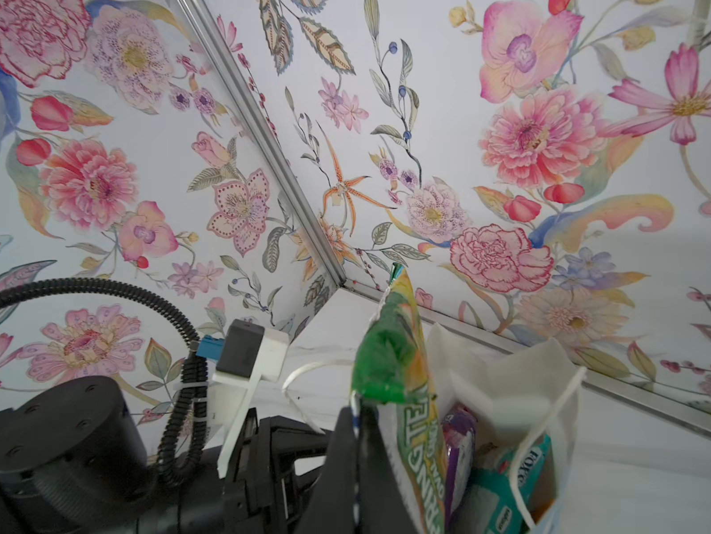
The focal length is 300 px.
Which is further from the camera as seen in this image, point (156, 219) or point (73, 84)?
point (156, 219)

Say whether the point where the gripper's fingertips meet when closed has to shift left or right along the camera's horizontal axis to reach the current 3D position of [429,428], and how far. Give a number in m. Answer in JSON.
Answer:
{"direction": "right", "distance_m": 0.029}

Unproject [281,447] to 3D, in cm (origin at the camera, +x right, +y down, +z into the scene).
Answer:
(-5.4, 12.4, 22.5)

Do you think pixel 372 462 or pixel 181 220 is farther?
pixel 181 220

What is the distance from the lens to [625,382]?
45.1cm

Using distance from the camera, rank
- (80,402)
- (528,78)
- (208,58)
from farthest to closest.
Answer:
1. (208,58)
2. (528,78)
3. (80,402)

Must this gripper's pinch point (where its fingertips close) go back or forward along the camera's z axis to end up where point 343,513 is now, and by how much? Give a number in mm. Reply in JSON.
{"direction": "back", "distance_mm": 37}

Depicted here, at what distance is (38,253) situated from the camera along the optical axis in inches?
17.51

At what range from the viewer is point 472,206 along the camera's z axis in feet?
1.44

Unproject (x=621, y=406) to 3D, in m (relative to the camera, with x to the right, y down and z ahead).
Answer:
(0.363, 0.177, 0.419)

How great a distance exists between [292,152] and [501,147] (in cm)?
42.0

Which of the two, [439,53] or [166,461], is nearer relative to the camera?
[166,461]

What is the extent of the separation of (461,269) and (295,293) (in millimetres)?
435

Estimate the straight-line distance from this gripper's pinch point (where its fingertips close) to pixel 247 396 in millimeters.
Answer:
147

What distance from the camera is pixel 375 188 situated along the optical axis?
0.55 meters

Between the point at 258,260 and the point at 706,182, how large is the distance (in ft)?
2.28

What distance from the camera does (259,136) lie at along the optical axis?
0.62 meters

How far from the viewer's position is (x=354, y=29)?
368 mm

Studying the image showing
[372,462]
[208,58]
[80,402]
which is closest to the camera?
[372,462]

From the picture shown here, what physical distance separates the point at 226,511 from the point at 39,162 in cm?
52.9

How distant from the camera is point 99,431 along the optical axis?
6.58 inches

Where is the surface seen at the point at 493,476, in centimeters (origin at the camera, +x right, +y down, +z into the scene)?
(14.9, 21.1, 33.4)

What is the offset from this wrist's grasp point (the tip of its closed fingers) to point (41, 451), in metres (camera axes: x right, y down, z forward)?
(-0.158, 0.042, 0.058)

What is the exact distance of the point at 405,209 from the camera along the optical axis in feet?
1.74

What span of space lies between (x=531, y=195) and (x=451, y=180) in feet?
0.35

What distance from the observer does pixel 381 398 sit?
0.09 meters

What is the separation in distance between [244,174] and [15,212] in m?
0.34
